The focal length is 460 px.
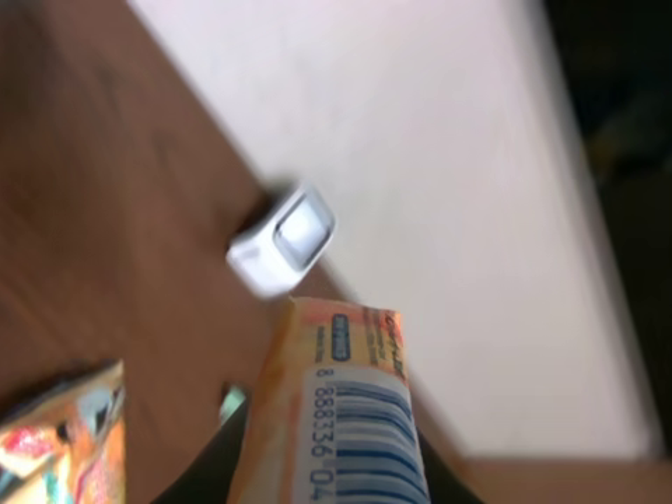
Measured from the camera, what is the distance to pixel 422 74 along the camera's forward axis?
464 mm

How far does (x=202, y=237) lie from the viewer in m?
0.519

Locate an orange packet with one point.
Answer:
[347,399]

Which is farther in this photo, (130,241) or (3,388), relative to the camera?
(130,241)

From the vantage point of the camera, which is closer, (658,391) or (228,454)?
(228,454)

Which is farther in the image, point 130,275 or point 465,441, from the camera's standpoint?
point 465,441

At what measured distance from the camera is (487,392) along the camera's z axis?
2.863 feet

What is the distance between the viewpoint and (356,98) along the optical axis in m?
0.497

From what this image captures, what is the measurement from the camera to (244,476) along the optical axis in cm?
6.2

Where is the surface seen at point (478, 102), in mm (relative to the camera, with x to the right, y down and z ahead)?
(145, -153, 472)

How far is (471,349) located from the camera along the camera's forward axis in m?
0.783

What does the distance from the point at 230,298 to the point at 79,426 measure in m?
0.237

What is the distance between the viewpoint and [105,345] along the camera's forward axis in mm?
401

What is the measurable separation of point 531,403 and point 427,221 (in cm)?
48.4

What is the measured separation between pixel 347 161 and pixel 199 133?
0.602ft

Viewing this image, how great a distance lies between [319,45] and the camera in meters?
0.469

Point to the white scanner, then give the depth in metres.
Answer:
(284, 245), 0.535 metres

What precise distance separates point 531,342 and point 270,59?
56.8 centimetres

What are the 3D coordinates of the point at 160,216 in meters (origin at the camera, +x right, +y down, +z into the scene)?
(-0.188, -0.038, 0.476)
